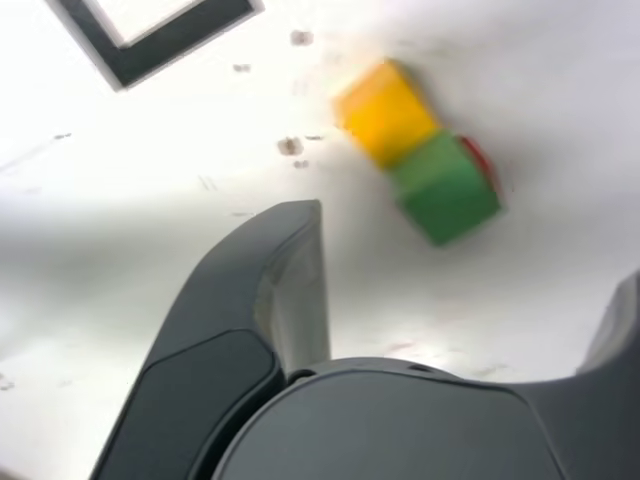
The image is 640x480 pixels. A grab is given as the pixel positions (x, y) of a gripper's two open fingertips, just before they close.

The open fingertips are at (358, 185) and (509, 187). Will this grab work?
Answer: Yes

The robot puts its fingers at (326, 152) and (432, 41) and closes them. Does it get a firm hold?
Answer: Yes

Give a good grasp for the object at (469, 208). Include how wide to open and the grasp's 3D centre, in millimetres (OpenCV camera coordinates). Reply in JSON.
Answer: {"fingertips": [[371, 191], [466, 115]], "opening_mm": 63, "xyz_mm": [54, -46, 212]}

